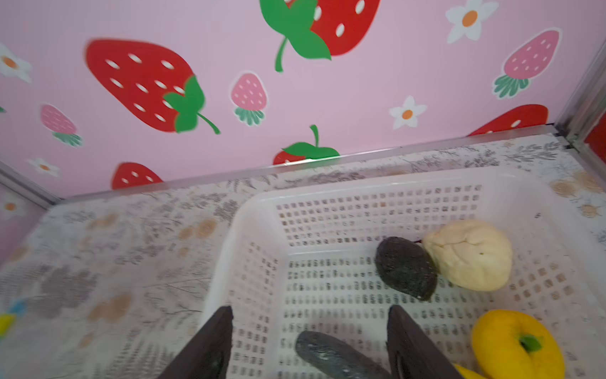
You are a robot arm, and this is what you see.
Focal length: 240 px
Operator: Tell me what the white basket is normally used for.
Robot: Holding and storing items
Operator: Please tell me whether the point seen at (337, 357) or the surface at (82, 179) is farther from the camera.
Robot: The surface at (82, 179).
Operator: Give the depth of the surface at (452, 57) relative to the camera. Roughly is fine.
Robot: 35cm.
Operator: Which of these two is further from the camera: the surface at (255, 246), the surface at (489, 176)?
Robot: The surface at (255, 246).
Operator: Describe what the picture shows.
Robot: A gripper reaches over a white plastic basket holding several food-like items, including dark, pale and yellow ones, in front of a pink backdrop printed with strawberries and flowers.
Operator: What is the true 3D distance from the surface at (489, 176) to the point seen at (337, 357)? Roughly is fine.
Robot: 24cm.
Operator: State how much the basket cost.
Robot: I can't tell the basket's price from the photo.
